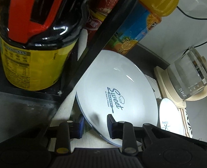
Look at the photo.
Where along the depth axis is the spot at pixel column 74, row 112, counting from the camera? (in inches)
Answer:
6.7 inches
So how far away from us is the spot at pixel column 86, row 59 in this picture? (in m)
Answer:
0.100 meters
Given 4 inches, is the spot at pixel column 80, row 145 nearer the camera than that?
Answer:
no
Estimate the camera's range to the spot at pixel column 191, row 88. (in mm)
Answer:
301 millimeters
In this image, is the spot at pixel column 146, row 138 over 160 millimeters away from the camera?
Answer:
no
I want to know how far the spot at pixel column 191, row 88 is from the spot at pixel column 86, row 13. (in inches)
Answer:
14.9 inches
